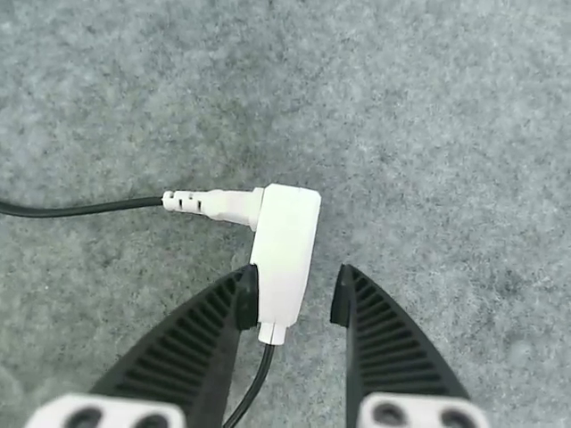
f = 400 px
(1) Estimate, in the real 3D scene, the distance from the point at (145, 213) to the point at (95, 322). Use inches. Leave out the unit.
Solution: 1.8
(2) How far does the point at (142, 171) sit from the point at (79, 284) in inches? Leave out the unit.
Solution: 2.0
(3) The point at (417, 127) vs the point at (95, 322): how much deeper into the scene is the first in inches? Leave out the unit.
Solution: 1.7
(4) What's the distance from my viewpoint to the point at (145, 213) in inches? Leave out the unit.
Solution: 6.5
